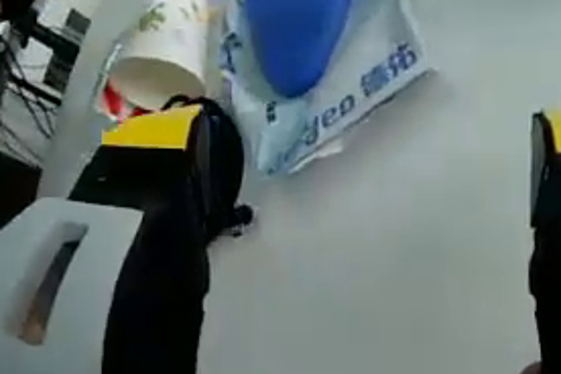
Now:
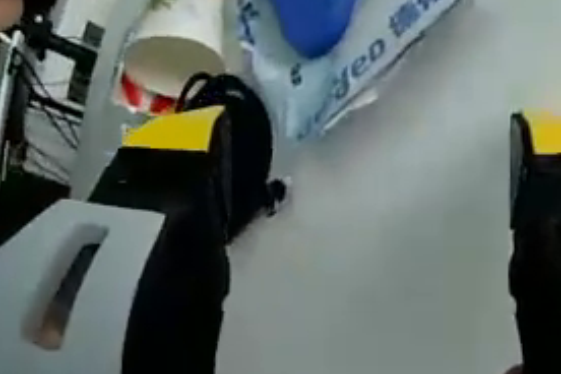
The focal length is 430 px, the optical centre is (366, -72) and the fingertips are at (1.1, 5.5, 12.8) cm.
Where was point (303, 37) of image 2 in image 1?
[281, 78]
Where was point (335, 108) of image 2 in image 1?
[304, 152]
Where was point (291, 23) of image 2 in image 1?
[270, 63]
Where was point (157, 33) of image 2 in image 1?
[142, 54]
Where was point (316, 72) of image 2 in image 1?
[290, 112]
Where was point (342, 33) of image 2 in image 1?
[317, 80]
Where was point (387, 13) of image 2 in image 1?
[359, 71]
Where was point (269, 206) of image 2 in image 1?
[236, 227]
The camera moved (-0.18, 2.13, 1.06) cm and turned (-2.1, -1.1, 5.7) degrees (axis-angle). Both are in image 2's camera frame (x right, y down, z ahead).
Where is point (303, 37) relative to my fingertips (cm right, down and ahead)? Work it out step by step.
In image 1: (281, 78)
Lens distortion: too large to triangulate
Estimated depth ≈ 20.4 cm
Right of the camera ≈ -3.0 cm
Down from the camera ≈ 5.4 cm
Offset = (right, down, depth) − fingertips = (-3.0, 5.4, 20.4) − (1.1, 5.5, 12.8) = (-4.1, -0.1, 7.6) cm
Between the fingers? no
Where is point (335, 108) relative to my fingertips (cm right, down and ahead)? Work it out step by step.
In image 1: (304, 152)
Lens distortion: too large to triangulate
Estimated depth ≈ 15.3 cm
Right of the camera ≈ -1.1 cm
Down from the camera ≈ 6.9 cm
Offset = (right, down, depth) − fingertips = (-1.1, 6.9, 15.3) − (1.1, 5.5, 12.8) = (-2.2, 1.4, 2.5) cm
Between the fingers? no
